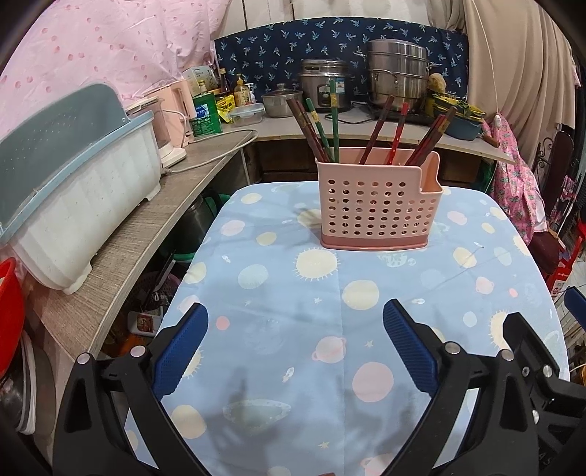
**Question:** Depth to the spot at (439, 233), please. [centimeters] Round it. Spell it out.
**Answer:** thirty-five centimetres

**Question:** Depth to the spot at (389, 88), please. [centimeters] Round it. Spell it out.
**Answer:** seventy centimetres

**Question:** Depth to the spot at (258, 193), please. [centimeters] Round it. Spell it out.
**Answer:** fifty-one centimetres

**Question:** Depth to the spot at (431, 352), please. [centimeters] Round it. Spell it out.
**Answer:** six centimetres

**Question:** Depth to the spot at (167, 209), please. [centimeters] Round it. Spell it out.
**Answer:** thirty-nine centimetres

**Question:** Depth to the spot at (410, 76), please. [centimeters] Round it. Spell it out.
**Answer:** sixty-three centimetres

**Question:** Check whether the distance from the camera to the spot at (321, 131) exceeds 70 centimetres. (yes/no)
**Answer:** no

